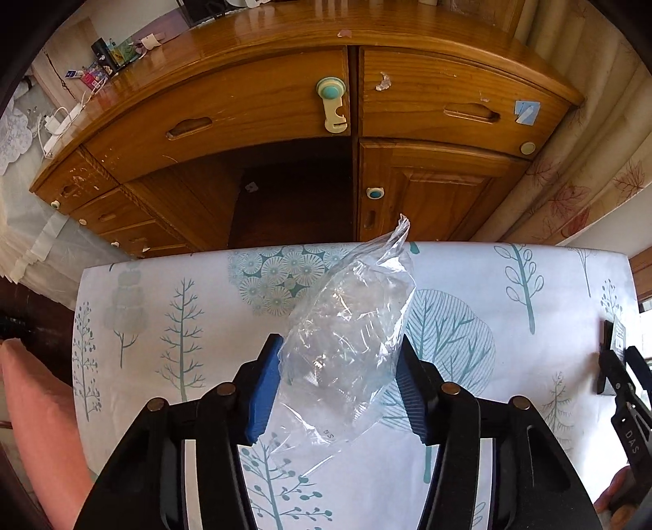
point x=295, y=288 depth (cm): 15.4
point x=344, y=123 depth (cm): 29.8
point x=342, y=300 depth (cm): 11.2
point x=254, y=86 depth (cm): 23.5
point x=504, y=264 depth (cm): 14.9
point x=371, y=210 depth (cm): 49.4
